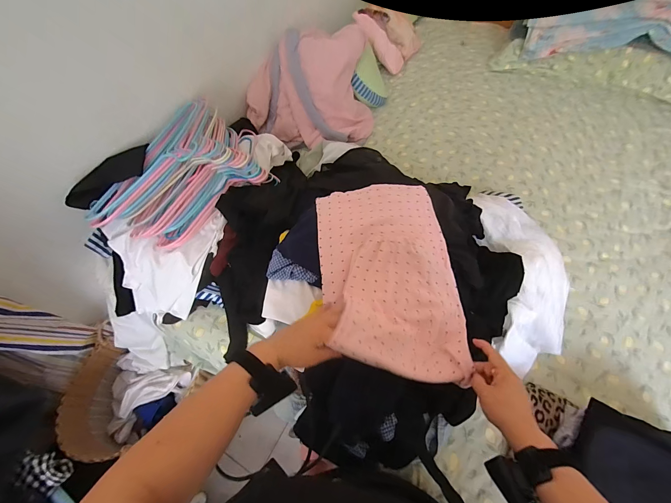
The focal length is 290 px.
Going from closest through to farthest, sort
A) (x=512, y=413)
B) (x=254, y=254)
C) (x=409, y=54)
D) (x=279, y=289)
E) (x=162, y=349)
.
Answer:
(x=512, y=413)
(x=279, y=289)
(x=254, y=254)
(x=162, y=349)
(x=409, y=54)

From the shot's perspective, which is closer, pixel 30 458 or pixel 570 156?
pixel 30 458

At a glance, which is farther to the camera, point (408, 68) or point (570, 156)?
point (408, 68)

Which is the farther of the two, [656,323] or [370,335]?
[656,323]

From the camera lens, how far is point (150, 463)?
0.281 metres

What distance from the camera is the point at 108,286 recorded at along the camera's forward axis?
84.7 cm

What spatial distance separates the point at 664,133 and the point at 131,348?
6.697ft

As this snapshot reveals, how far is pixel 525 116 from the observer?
1152mm

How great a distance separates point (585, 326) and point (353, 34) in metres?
1.169

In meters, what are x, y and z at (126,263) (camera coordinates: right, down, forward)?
(-0.546, 0.032, 0.756)

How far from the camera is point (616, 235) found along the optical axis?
86.1 cm

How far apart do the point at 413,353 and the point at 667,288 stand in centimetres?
81.0

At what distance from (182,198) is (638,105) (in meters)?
1.681

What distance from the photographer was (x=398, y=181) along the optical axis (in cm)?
71.7

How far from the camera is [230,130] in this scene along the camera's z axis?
0.951m

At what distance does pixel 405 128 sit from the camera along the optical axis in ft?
3.822

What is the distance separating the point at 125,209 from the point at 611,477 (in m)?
1.149

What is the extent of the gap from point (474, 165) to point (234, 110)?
36.38 inches

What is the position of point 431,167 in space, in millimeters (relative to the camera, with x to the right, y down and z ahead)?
(348, -306, 1049)

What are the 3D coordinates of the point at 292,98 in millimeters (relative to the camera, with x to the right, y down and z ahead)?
(-159, -562, 1060)

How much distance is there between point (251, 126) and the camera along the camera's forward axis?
1072 millimetres

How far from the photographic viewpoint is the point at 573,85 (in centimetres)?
121.1

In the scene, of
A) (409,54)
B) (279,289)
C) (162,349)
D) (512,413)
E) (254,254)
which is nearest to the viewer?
(512,413)
